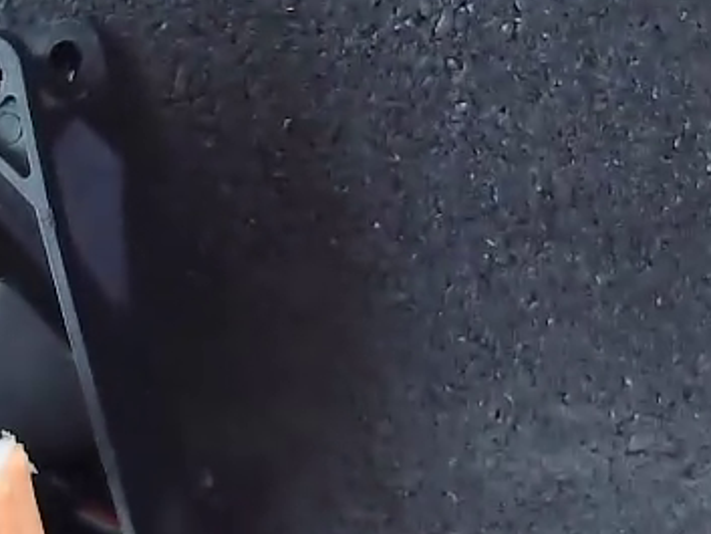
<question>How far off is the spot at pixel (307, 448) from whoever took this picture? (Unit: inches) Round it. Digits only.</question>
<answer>6</answer>
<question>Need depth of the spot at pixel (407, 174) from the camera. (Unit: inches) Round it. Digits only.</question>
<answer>5</answer>
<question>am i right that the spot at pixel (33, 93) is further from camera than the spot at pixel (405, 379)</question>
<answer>no</answer>
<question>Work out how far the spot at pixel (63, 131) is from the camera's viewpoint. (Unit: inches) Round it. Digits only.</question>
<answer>4</answer>
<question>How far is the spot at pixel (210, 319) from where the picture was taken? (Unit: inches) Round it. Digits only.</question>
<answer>6</answer>
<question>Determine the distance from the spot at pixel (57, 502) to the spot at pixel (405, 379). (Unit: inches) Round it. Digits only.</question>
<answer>2</answer>
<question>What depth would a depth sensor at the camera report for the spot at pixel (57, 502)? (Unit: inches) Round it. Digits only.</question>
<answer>5</answer>
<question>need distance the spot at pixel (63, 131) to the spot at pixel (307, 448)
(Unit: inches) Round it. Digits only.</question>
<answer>2</answer>
